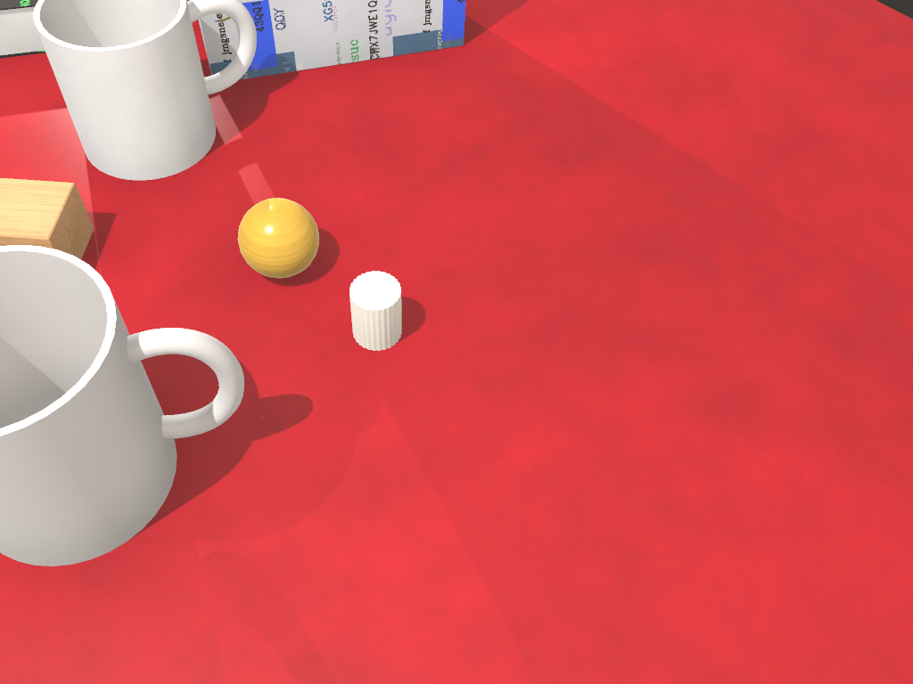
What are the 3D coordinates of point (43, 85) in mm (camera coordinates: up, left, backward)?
(156, 251, -526)

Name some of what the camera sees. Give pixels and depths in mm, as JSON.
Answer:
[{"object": "mug", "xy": [98, 429], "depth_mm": 301}, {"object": "ball", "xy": [278, 238], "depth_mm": 413}]

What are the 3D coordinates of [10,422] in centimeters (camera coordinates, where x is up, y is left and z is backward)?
(-3.5, 19.6, -38.1)

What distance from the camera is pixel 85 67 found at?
42.2cm

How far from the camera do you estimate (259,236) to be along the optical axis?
0.413 meters

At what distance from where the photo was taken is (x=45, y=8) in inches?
17.28

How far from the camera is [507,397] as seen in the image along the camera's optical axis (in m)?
0.405

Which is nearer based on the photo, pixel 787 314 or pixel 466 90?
pixel 787 314

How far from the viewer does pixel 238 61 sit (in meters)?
0.498

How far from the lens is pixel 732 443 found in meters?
0.395

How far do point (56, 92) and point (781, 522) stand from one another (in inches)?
18.48

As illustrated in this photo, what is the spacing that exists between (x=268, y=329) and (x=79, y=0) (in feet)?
0.686

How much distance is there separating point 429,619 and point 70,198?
0.882ft

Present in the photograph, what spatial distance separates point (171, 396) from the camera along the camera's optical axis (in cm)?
39.7

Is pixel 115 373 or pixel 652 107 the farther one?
pixel 652 107

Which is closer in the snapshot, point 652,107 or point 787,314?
point 787,314

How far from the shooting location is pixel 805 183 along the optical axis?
1.649 feet

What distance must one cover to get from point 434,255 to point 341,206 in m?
0.062
